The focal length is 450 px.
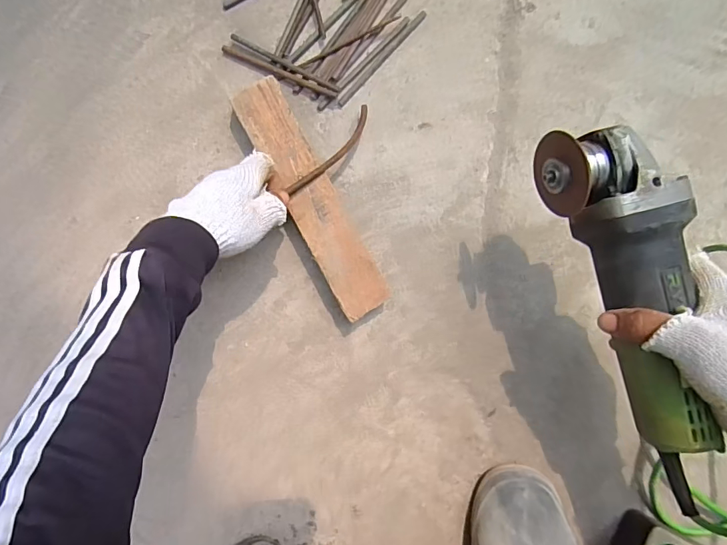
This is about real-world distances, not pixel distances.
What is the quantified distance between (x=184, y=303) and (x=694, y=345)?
1.190 ft

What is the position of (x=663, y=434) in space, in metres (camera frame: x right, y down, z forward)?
(0.238, 0.129, 0.390)

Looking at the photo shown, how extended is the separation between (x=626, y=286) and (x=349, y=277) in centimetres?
24.4

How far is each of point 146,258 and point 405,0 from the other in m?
0.44

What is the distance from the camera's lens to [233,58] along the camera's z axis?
20.24 inches

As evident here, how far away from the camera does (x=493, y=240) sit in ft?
1.76

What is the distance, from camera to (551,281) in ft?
1.76

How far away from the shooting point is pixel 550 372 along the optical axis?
1.749 ft

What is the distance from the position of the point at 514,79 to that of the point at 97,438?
55.2 cm

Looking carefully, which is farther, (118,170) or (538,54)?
(538,54)

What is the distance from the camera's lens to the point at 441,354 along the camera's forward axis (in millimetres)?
525

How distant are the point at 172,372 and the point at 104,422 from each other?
0.27 meters

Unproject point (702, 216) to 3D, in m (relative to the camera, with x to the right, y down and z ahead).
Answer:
(0.385, -0.065, 0.559)

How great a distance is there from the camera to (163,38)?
0.51m

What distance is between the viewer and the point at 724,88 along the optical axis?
56.9cm

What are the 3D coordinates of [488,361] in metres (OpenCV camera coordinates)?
(0.139, 0.101, 0.530)

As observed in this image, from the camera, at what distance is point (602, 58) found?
0.55 metres

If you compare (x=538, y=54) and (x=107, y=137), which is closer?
(x=107, y=137)

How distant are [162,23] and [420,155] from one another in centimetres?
34.6

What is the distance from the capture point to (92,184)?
1.624 ft
